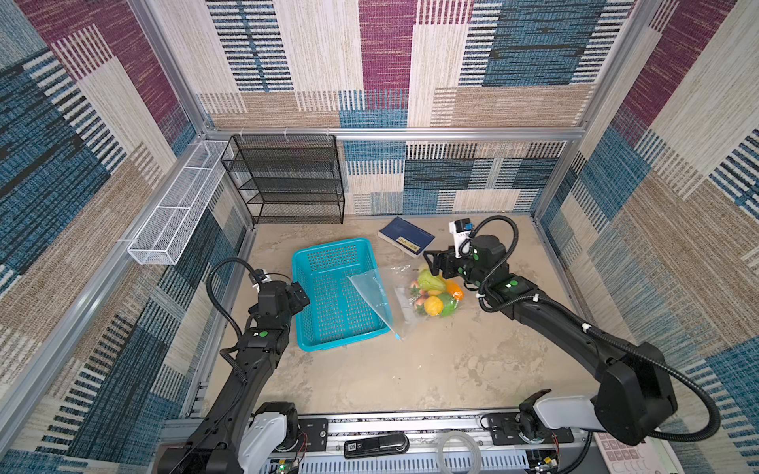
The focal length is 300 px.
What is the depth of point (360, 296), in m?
0.83
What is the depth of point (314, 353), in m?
0.88
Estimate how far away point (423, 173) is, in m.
1.11
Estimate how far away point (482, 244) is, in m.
0.63
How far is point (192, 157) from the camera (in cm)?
85.9
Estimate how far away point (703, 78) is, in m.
0.61
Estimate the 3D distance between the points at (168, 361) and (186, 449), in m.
0.49
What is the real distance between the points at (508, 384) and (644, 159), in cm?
67.6
